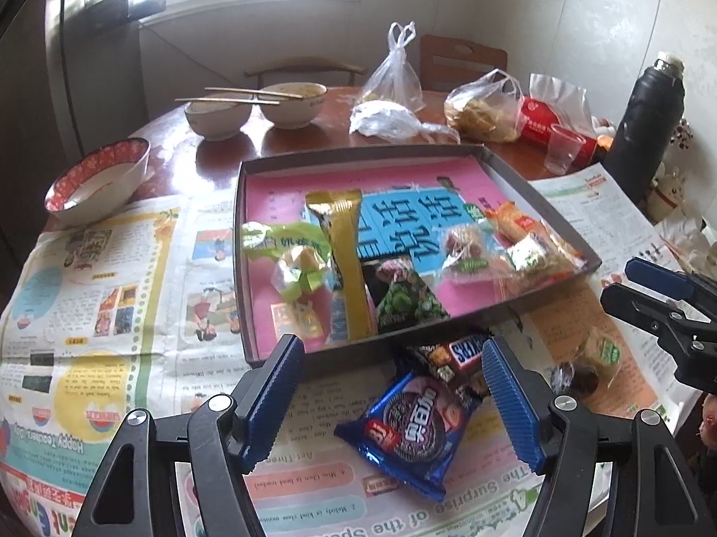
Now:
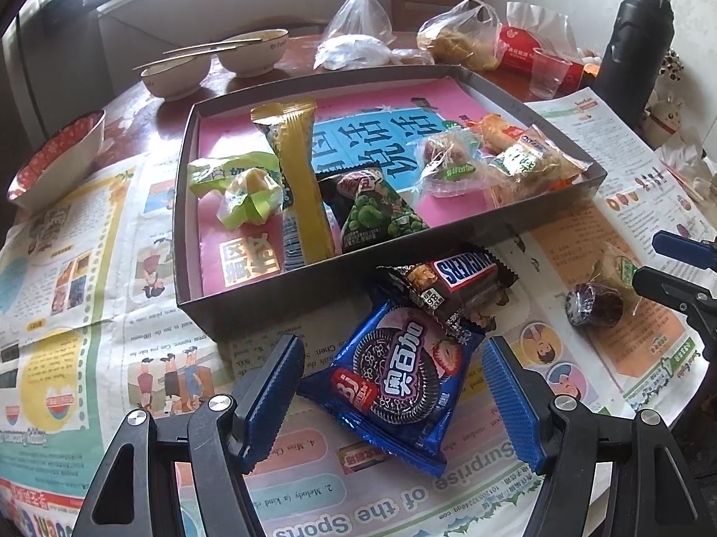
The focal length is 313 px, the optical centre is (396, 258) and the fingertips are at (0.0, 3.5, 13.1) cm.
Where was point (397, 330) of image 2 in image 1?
[417, 393]
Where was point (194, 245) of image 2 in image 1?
[248, 304]
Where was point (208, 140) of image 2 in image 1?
[254, 199]
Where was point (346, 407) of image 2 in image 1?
[374, 447]
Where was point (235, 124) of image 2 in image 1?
[278, 186]
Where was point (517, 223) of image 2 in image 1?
[519, 306]
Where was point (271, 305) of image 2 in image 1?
[315, 365]
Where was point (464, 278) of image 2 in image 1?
[471, 357]
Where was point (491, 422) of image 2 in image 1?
[482, 465]
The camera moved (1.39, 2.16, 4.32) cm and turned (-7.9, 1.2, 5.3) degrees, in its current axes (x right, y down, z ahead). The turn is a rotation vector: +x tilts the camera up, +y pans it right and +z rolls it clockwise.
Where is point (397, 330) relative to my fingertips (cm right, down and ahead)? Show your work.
Same point in image 1: (417, 393)
Lens distortion: too large to triangulate
Depth by eye: about 13.1 cm
Right of the camera = (x - centre x) * depth / focal length = (397 - 396) * 13.1 / 313 = 0.0 cm
Down from the camera = (y - centre y) * depth / focal length = (330 - 258) * 13.1 / 313 = 3.0 cm
From the fingertips = (right, down, depth) - fingertips = (0.0, 3.0, 13.1) - (0.0, 3.5, 13.1) = (0.0, -0.5, 0.0) cm
Between the fingers? yes
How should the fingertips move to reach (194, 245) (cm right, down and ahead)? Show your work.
Same point in image 1: (248, 304)
Lens distortion: too large to triangulate
Depth by eye: about 15.4 cm
Right of the camera: about -11.7 cm
Down from the camera: about -0.7 cm
From the fingertips = (right, down, depth) - fingertips = (-11.7, -0.7, 15.4) - (0.0, 3.5, 13.1) = (-11.7, -4.2, 2.3) cm
Between the fingers? no
